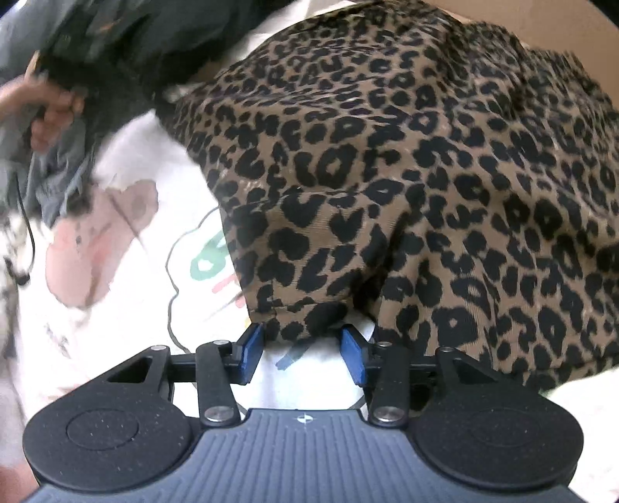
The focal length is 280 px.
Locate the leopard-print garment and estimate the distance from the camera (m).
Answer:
[425,174], 0.156 m

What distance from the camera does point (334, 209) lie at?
0.156 metres

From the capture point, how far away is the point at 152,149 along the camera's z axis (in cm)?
28.8

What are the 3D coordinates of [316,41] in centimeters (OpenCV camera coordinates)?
(1.3, -25.7, 25.8)

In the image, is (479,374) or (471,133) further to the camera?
(471,133)

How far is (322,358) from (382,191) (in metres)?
0.099

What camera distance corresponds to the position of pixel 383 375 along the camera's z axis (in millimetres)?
74

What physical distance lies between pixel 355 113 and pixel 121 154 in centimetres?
31.4

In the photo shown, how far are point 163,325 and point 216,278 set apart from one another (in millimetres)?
55

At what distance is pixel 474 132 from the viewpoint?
153 mm

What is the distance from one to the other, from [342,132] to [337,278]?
99 mm

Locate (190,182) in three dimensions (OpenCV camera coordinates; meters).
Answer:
(-0.105, -0.074, 0.240)

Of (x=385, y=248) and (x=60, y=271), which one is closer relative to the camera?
(x=385, y=248)

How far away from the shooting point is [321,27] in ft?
0.859

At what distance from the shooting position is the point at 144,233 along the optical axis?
237 millimetres

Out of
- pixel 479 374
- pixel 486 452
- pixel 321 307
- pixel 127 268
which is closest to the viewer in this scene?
pixel 486 452

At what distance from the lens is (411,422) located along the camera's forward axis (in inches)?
2.14

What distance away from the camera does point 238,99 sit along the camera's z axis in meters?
0.221
